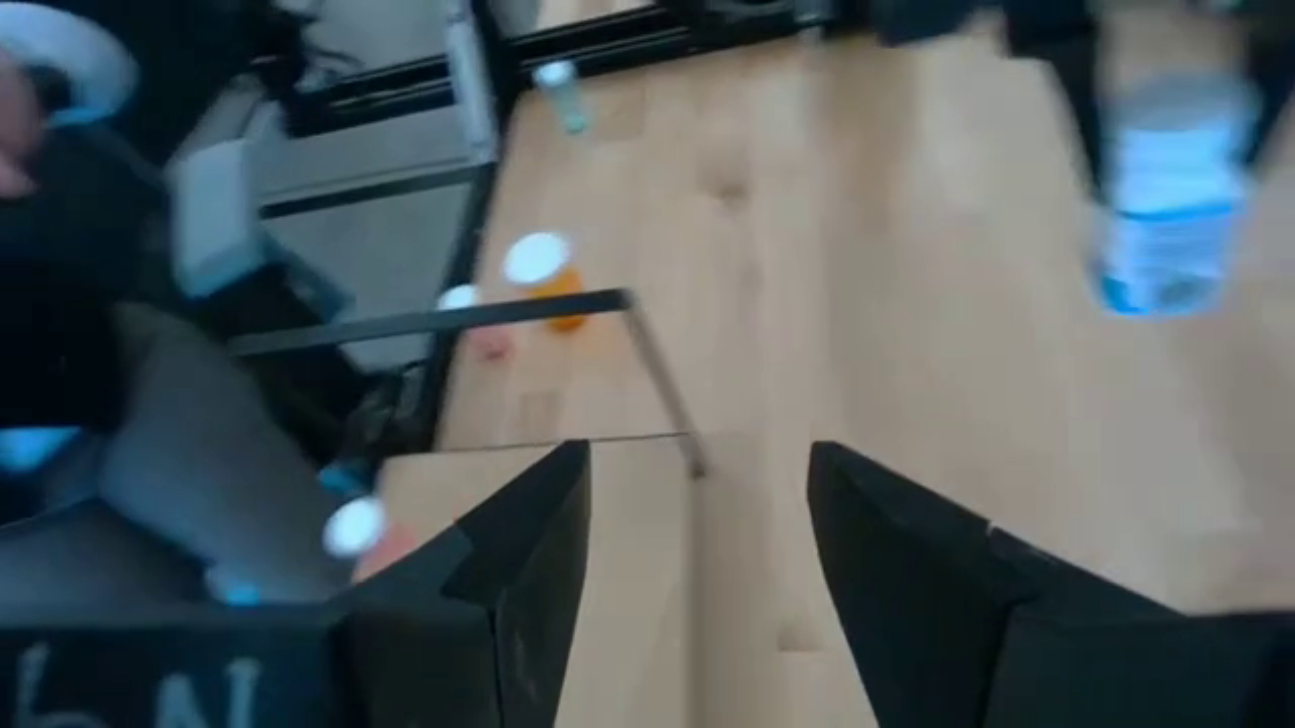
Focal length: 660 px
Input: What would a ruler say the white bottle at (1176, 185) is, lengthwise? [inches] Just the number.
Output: 3.6
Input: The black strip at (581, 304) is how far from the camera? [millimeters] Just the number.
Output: 267
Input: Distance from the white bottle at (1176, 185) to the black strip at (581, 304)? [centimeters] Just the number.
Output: 21.7
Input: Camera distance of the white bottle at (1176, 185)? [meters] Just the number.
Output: 0.223
